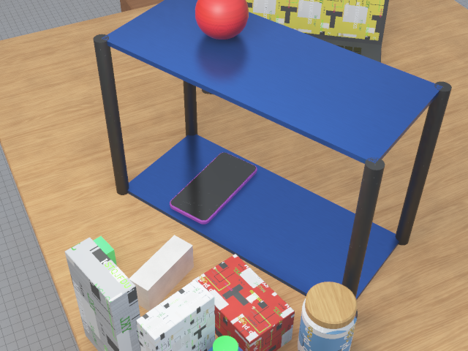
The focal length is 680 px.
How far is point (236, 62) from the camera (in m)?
0.908
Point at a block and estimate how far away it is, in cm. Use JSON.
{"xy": [163, 272], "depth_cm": 96.2}
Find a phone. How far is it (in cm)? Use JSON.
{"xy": [213, 188], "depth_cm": 113.7}
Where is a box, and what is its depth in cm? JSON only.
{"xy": [104, 298], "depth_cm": 77.9}
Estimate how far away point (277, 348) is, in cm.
92.8
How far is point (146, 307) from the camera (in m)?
0.972
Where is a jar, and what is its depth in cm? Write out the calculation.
Pixel: (327, 318)
Opposite edges: (301, 314), (355, 321)
Size in the image = sqrt((355 - 301)**2 + (321 - 314)**2) = 54 px
Physical size ~ 6.8 cm
Distance from the camera = focal length * physical size / size in the image = 680 * 6.8 / 54 = 85.6 cm
